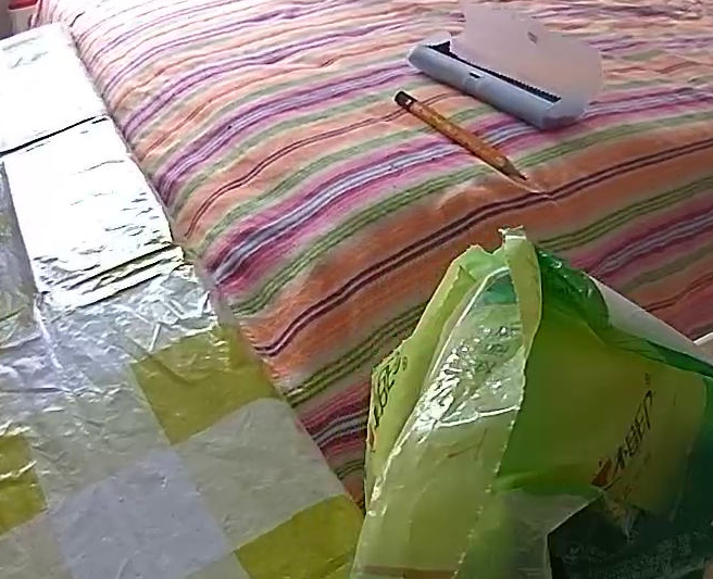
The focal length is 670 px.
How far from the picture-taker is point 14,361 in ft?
0.979

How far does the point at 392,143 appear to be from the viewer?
44.0cm

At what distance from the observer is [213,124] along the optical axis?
1.662ft

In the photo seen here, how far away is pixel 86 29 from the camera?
34.73 inches

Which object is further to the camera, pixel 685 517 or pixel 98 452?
pixel 98 452

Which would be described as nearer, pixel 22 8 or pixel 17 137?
pixel 17 137

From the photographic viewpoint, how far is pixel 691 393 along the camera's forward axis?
0.139 m

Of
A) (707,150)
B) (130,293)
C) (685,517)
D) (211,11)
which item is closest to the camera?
(685,517)

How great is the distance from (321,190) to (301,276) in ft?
0.223

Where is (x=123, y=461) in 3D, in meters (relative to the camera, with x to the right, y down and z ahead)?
(-0.093, 0.063, 0.246)

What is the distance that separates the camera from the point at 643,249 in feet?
1.509

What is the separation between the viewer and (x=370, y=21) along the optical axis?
2.315ft

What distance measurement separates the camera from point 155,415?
265 mm

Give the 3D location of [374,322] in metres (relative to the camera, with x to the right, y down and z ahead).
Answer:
(0.009, 0.017, 0.349)

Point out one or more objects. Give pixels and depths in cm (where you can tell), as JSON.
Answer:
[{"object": "crumpled green plastic bag", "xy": [515, 494]}, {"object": "table", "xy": [102, 473], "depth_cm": 24.2}]

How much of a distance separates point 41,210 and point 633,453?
1.334 feet

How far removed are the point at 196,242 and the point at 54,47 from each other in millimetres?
543

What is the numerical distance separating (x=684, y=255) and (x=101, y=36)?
29.90 inches
